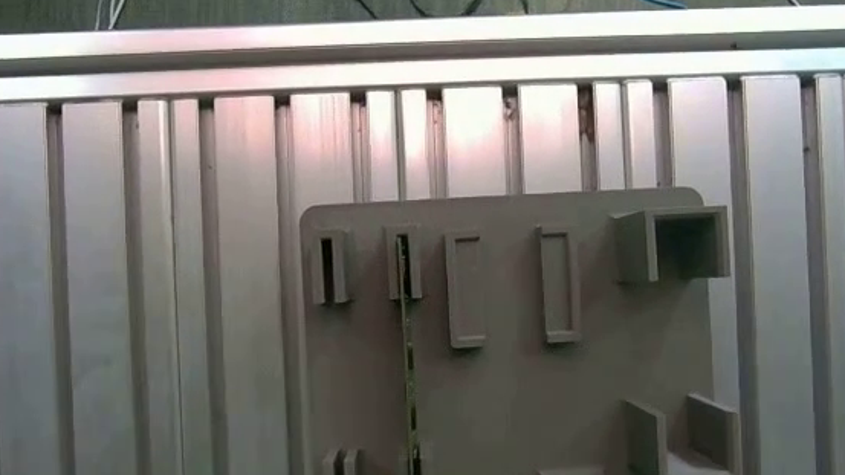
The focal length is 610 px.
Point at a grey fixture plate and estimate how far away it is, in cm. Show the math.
Pixel: (526, 400)
Edge pixels: (311, 418), (687, 399)
Apparent span = sqrt((687 - 311)**2 + (418 - 399)**2) = 376 px
Real span ~ 19.2 cm
Depth = focal length * real span / apparent span = 610 * 19.2 / 376 = 31.1 cm
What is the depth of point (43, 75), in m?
0.32
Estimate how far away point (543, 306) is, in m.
0.30
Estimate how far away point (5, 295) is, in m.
0.31
